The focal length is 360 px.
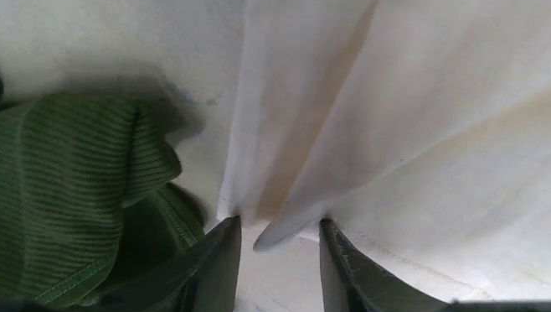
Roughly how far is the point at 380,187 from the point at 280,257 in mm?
80

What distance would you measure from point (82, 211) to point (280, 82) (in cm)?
7.0

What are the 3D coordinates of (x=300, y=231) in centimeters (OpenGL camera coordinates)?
(1.1, -3.4, -16.0)

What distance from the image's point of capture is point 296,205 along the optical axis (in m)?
0.143

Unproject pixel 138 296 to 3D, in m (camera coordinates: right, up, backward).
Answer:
(-0.027, -0.028, -0.072)

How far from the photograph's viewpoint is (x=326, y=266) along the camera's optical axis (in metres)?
0.109

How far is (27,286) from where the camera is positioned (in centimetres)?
11.2

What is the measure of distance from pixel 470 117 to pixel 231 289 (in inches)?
3.59

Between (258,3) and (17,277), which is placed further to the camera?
(17,277)

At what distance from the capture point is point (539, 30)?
76mm

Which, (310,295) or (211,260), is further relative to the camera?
(310,295)

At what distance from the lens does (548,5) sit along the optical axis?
0.235 feet

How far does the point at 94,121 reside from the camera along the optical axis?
107 mm

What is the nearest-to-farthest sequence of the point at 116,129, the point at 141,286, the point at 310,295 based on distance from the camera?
1. the point at 141,286
2. the point at 116,129
3. the point at 310,295

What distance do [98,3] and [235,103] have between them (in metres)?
0.045

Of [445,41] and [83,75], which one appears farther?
[83,75]

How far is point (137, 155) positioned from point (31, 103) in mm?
35

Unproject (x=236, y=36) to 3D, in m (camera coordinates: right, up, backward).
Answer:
(-0.010, 0.032, -0.098)

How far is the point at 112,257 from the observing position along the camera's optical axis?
0.392 ft

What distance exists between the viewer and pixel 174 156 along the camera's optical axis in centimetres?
12.1

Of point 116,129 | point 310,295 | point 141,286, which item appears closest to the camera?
point 141,286

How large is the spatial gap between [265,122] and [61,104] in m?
0.060

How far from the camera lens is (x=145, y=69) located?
0.114m
